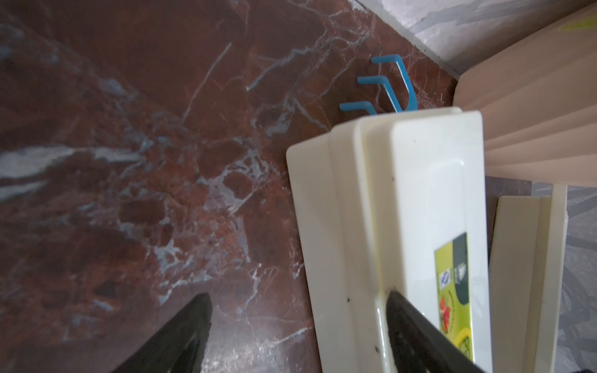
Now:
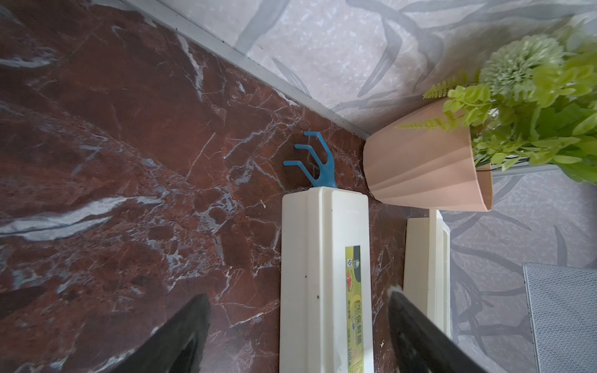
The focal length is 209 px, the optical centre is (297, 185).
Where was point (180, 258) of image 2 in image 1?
[178, 252]
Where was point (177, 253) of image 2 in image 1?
[173, 244]
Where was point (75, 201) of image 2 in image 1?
out of view
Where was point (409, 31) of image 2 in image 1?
out of view
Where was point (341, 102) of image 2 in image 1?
[430, 11]
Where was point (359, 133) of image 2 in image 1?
[447, 69]
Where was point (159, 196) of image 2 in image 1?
[136, 148]
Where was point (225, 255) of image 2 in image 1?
[251, 247]
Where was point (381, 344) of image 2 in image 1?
hidden
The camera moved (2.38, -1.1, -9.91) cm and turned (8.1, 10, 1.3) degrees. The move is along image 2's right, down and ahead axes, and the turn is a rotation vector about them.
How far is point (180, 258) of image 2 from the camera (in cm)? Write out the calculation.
Same point in image 1: (178, 252)
Lens distortion: small
With the camera's turn undone = (178, 252) rotated by (-8.1, -10, -1.3) degrees = (116, 302)
Shift in x = 116 − 180 = -64 px
Pixels from centre = 116 − 297 = -181 px
Depth = (focal length × move right − pixels from centre × move ahead) ÷ shift = (209 × 2.38 − (-181) × (-9.91)) ÷ (-64) = (497.42 − 1793.71) ÷ (-64) = -1296.29 ÷ (-64) = 20.3 cm
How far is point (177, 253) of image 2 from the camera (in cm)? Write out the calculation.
Same point in image 1: (173, 244)
Lens distortion: small
With the camera's turn undone = (173, 244) rotated by (-8.1, -10, -1.3) degrees = (110, 292)
Shift in x = 110 − 177 = -67 px
Pixels from centre = 110 − 297 = -187 px
Depth = (focal length × move right − pixels from centre × move ahead) ÷ shift = (209 × 2.38 − (-187) × (-9.91)) ÷ (-67) = (497.42 − 1853.17) ÷ (-67) = -1355.75 ÷ (-67) = 20.2 cm
